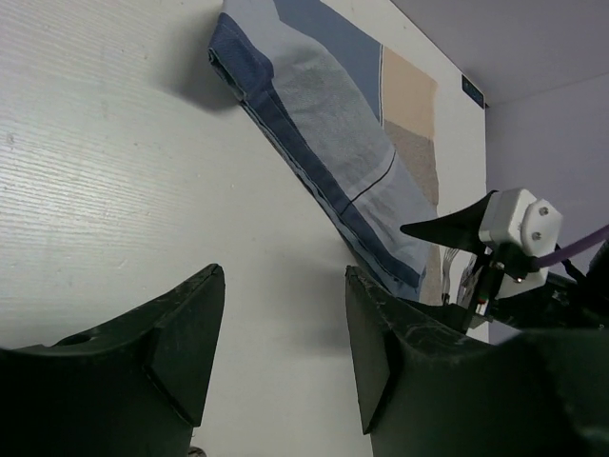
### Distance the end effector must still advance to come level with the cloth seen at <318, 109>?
26.9 cm more.

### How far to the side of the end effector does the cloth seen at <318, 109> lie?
Around 2.5 cm right.

